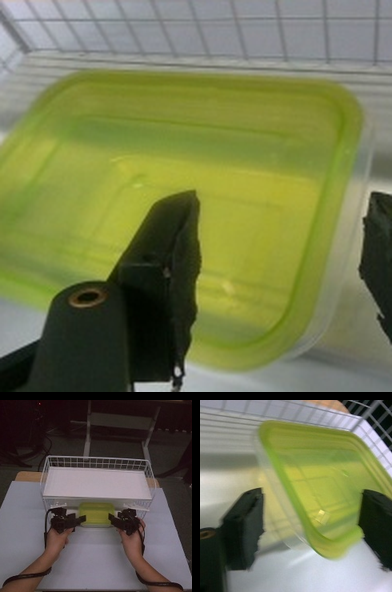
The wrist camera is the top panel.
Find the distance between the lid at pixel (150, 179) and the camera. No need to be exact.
22 cm
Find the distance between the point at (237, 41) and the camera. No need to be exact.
28 cm
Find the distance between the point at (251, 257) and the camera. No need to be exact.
18 cm
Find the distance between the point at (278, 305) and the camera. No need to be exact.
16 cm
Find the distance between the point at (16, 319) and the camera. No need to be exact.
22 cm
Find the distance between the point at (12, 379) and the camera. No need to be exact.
7 cm
